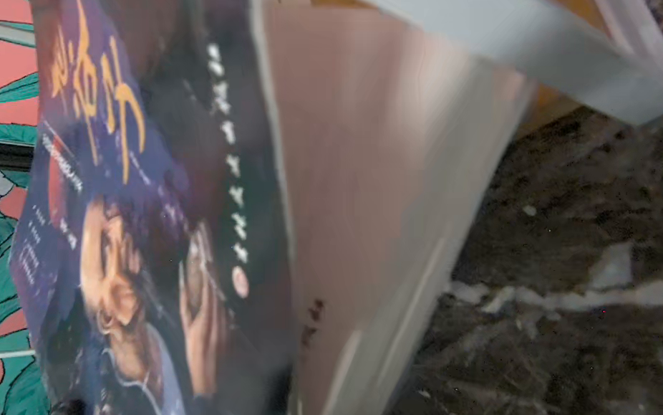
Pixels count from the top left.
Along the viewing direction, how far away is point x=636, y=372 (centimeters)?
It's about 13.3 cm away.
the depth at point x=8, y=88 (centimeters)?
Roughly 56.4 cm.
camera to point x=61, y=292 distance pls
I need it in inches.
It's roughly 6.5 in from the lens.
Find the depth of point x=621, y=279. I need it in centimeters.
That's 13.5 cm.
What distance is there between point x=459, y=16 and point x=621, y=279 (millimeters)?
About 94 mm apart.
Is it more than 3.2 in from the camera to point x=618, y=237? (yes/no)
Yes.
